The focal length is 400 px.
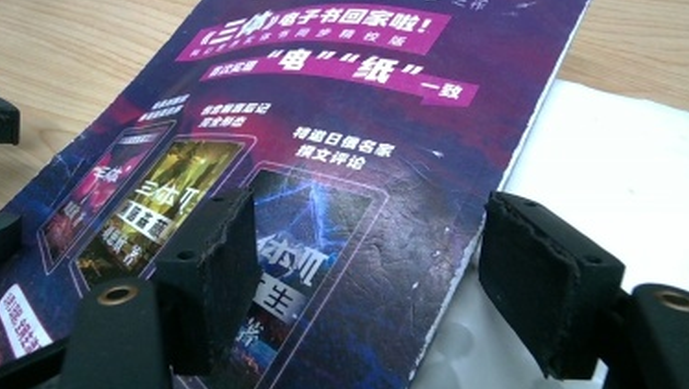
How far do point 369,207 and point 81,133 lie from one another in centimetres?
16.0

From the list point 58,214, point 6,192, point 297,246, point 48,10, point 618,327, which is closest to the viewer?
point 618,327

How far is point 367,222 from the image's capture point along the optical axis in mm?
97

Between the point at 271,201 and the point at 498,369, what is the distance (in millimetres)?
77

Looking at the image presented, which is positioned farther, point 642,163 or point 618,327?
point 642,163

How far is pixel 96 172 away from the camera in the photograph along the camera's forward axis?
6.46 inches

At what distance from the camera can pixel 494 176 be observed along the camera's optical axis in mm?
98

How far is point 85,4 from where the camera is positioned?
258 mm

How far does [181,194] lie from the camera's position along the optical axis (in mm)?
138

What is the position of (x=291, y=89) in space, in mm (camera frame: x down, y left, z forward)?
(-38, 19, 146)

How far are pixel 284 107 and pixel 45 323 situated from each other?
0.349 ft

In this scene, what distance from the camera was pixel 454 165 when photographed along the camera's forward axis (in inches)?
4.00

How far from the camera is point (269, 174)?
0.130 meters

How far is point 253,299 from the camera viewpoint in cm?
9.2

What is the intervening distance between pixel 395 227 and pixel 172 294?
1.99 inches

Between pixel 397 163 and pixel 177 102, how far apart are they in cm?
11.5

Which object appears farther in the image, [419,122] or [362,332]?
[419,122]

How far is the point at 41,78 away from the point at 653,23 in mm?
329

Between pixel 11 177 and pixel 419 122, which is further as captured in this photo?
pixel 11 177

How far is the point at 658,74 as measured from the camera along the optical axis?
188mm

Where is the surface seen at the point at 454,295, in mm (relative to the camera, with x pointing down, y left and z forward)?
(22, -24, 88)

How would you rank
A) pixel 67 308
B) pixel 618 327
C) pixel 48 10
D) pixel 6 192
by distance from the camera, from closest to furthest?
1. pixel 618 327
2. pixel 67 308
3. pixel 6 192
4. pixel 48 10

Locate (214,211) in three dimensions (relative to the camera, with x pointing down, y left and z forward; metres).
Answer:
(0.004, 0.028, 0.085)
